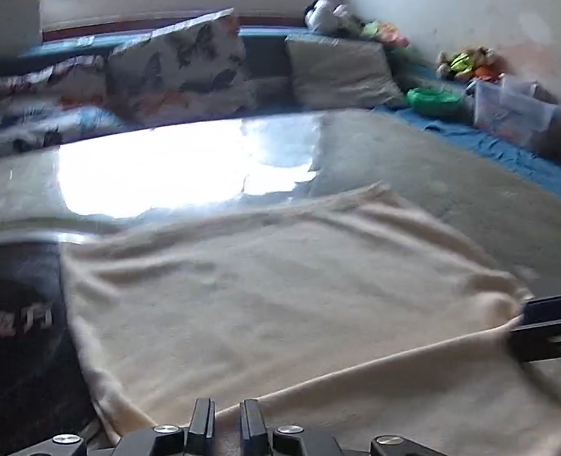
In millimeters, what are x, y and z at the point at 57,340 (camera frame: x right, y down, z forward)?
(-123, 59, 225)

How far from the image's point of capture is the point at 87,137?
4.992 ft

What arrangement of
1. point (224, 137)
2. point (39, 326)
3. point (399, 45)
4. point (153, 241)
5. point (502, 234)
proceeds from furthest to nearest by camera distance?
1. point (399, 45)
2. point (224, 137)
3. point (502, 234)
4. point (153, 241)
5. point (39, 326)

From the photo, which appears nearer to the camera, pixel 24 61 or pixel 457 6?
pixel 24 61

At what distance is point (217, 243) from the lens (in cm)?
31.0

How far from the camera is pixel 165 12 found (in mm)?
2353

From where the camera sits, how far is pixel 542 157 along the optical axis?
5.821ft

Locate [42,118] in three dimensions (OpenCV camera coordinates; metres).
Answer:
(-0.863, -0.440, 1.511)

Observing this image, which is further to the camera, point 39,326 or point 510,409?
point 39,326

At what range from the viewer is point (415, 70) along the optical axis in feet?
7.834

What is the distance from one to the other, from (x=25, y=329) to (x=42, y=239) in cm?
10.8

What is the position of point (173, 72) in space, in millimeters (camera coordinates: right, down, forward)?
(-432, -673, 1833)

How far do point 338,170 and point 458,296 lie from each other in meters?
0.229

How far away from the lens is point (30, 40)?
5.479ft

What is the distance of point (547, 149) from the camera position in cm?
179.2

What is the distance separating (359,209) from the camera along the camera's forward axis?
14.67 inches

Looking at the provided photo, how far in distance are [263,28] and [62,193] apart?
2262 mm

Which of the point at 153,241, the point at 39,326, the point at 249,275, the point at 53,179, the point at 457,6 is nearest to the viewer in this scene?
the point at 39,326

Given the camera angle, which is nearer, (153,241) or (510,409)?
(510,409)

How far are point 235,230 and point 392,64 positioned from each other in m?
2.414

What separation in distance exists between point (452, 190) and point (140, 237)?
31.6 cm

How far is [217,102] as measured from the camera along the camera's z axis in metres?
1.924

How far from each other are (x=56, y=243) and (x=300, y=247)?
0.181 metres
